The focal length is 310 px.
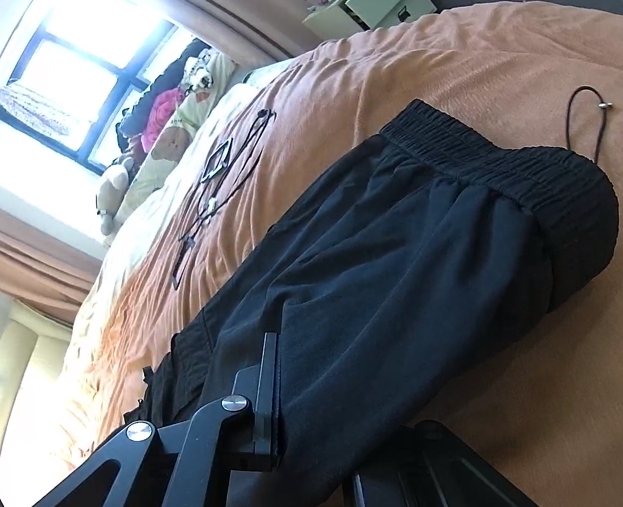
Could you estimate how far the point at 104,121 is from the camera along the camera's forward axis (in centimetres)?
169.4

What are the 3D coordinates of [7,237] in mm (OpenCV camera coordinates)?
(-1426, -104, 1014)

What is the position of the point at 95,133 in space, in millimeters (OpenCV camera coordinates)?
(-1415, -836, 1688)

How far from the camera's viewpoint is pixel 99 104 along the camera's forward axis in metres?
1.650

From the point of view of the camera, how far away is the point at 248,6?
44.75 inches

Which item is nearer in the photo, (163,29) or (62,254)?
(62,254)

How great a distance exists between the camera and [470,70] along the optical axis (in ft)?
0.517

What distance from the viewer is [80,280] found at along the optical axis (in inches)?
48.59

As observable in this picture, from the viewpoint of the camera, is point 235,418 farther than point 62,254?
No

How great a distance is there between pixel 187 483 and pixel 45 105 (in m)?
2.501

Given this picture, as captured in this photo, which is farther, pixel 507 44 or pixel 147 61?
pixel 147 61

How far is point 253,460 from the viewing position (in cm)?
6.9

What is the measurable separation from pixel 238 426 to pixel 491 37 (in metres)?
0.254

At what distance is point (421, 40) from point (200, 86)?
1256 mm

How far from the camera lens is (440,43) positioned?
0.622 ft

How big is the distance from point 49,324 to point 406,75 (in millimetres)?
1750

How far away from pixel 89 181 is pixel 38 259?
757mm

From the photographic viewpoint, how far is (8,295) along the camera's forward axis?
1078mm

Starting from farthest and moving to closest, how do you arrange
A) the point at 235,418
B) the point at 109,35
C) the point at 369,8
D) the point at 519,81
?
the point at 109,35 → the point at 369,8 → the point at 519,81 → the point at 235,418

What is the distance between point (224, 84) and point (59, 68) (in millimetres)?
1495

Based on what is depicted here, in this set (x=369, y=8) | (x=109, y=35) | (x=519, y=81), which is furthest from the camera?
(x=109, y=35)

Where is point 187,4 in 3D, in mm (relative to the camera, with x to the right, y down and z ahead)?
(-524, -1158, 1066)

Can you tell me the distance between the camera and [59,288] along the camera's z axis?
3.909 ft
